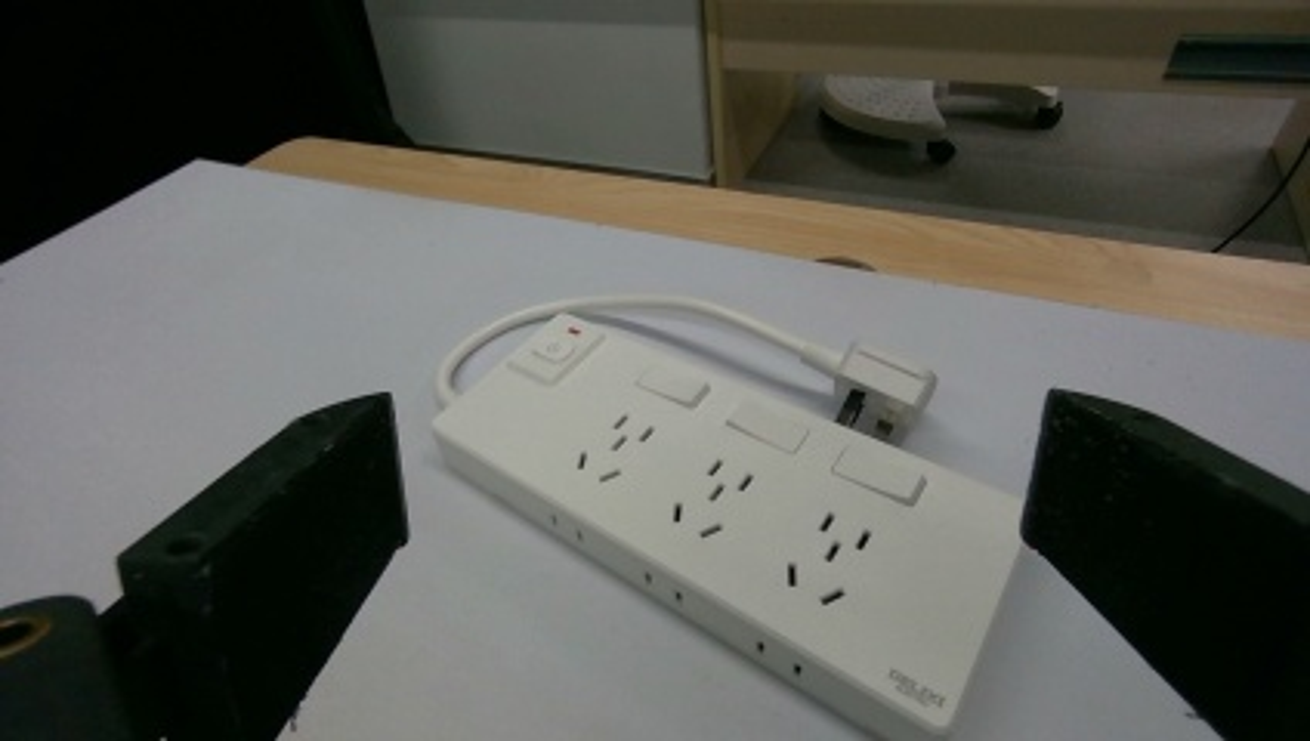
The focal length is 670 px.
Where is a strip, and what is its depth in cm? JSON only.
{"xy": [727, 523], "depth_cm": 22.7}
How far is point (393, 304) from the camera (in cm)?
38.7
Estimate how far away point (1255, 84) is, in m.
1.127
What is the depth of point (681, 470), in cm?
24.5
